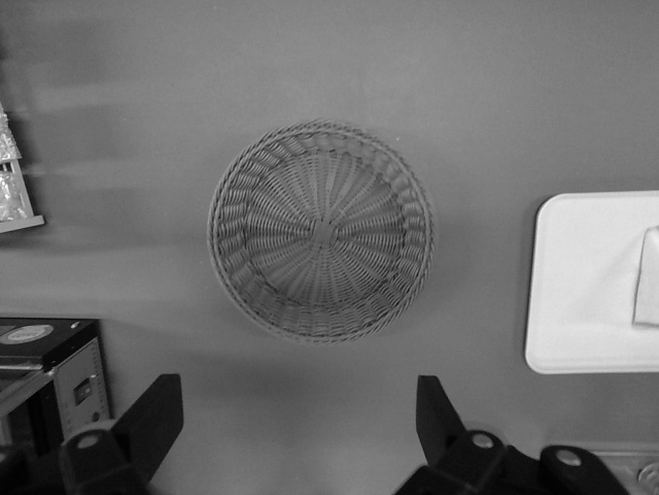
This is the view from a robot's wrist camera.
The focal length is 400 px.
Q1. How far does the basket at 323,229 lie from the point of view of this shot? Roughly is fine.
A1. 21in.

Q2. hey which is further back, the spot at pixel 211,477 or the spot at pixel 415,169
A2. The spot at pixel 211,477.

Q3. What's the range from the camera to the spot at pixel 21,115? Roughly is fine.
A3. 21in.

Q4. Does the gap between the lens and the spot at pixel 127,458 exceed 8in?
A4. No.

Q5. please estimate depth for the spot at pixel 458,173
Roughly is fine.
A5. 21in.

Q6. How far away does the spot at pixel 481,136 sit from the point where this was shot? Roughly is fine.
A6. 21in.

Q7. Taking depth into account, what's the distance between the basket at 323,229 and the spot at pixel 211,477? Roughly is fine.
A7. 18in.

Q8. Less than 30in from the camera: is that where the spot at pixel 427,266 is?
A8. Yes.

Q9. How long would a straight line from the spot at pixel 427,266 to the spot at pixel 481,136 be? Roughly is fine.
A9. 7in.

